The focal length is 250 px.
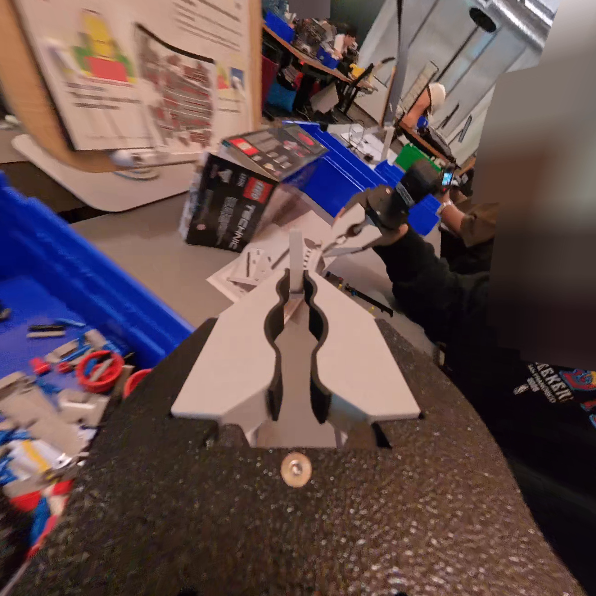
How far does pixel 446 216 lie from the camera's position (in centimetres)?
114.8

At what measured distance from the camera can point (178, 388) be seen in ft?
0.23

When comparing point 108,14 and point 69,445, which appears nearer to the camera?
point 69,445

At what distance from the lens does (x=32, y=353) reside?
0.22 m

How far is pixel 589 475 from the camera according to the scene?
21.6 cm

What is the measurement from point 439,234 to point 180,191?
3.458 feet

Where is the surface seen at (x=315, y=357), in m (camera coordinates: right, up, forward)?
(0.006, -0.019, 0.082)

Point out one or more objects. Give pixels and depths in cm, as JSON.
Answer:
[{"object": "slim grey plastic beam", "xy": [296, 255], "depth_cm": 14.3}]

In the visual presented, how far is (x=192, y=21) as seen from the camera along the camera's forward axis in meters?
0.29

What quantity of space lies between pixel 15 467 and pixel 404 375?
0.888 ft

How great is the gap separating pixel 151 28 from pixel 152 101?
66mm

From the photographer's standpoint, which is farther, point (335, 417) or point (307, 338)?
point (307, 338)

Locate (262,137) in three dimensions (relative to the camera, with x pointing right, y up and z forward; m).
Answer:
(-0.054, 0.245, 0.382)

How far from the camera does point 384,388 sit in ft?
0.23

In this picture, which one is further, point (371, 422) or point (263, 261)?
point (263, 261)

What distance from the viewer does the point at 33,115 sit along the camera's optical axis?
208 millimetres

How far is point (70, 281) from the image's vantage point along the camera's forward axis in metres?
0.22

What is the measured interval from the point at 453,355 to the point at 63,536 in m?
0.53
